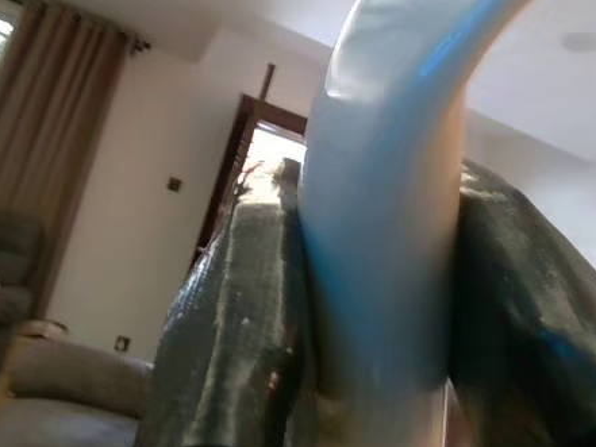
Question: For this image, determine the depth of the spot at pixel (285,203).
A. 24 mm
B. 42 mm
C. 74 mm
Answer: C. 74 mm

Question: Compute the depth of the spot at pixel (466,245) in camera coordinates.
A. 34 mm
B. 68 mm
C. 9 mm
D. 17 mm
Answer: B. 68 mm

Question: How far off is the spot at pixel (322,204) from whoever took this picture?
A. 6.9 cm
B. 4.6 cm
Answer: A. 6.9 cm

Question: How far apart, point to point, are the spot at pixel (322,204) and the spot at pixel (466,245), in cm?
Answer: 1.8 cm

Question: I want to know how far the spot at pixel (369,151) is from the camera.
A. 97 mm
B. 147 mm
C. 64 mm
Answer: C. 64 mm

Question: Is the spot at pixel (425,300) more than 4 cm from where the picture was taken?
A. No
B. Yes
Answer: B. Yes

